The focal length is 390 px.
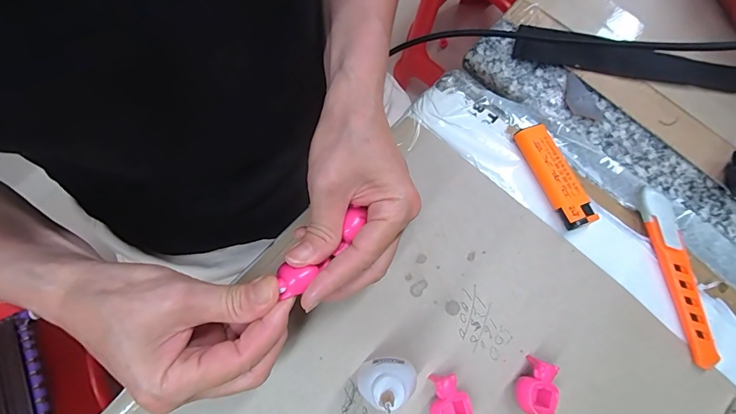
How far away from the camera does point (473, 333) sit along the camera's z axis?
0.264 meters

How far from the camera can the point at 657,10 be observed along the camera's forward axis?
0.313 meters

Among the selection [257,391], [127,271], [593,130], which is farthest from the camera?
[593,130]

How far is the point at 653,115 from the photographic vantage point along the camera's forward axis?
0.296m

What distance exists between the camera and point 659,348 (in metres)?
0.257

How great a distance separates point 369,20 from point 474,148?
0.118 meters

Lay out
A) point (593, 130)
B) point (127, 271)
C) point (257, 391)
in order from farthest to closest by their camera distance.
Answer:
point (593, 130), point (257, 391), point (127, 271)

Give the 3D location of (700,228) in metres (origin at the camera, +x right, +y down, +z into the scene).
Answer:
(0.238, 0.016, 0.278)

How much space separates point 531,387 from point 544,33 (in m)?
0.255

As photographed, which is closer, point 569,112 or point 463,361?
point 463,361

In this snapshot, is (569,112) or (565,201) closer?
(565,201)

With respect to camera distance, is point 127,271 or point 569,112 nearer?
point 127,271

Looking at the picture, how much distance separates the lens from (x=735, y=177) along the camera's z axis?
0.274 metres

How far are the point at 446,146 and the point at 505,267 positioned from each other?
0.322 feet

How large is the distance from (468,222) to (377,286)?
0.080 meters

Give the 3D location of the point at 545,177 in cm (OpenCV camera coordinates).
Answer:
(12.8, -2.1, 28.1)

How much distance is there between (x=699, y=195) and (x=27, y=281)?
1.418ft

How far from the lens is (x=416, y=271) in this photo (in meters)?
0.275

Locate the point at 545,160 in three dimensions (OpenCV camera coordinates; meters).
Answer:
(0.128, -0.033, 0.281)

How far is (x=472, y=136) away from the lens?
0.982 ft

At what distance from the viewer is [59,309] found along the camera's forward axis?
19.8 cm

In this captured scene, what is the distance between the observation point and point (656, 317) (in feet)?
0.870

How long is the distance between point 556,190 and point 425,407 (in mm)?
171
